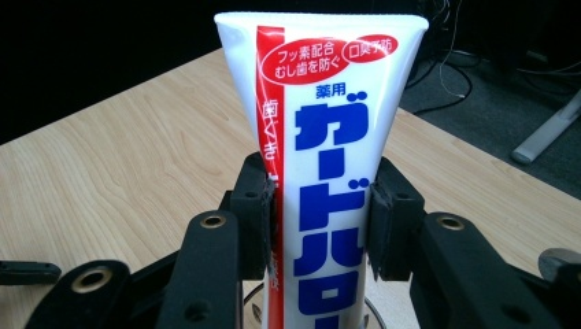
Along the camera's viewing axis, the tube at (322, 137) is 7.9 cm out.
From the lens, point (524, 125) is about 126.6 cm away.
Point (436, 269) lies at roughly 6.1 cm from the camera.
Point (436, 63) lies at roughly 160.9 cm from the camera.
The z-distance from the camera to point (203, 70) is 48.5 cm.
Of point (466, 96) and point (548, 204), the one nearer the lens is point (548, 204).
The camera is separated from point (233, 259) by 5.9 cm.
